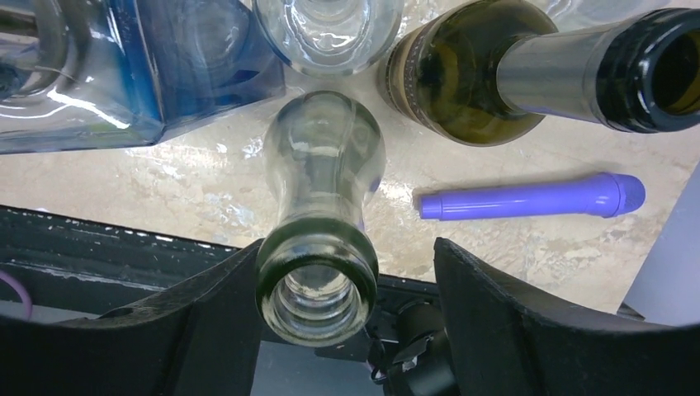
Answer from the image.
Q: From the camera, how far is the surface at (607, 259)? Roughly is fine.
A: 44cm
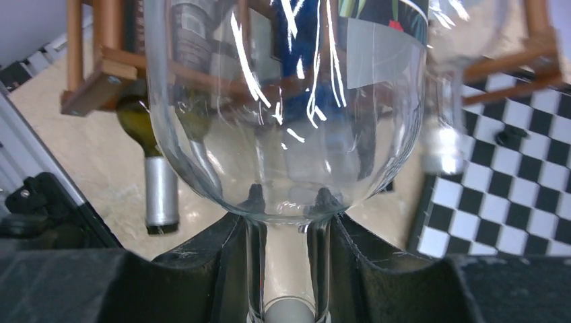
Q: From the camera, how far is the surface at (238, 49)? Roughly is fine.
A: 12cm
